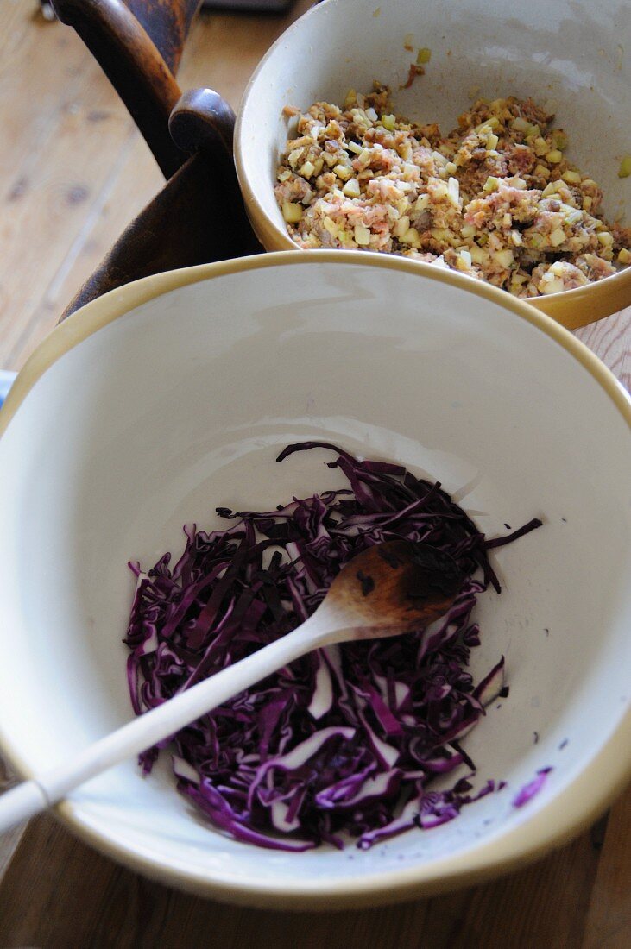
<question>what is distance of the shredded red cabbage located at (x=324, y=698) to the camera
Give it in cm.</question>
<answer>Roughly 62.2 cm.</answer>
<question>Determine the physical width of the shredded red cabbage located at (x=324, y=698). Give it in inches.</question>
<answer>Roughly 8.3 in.</answer>
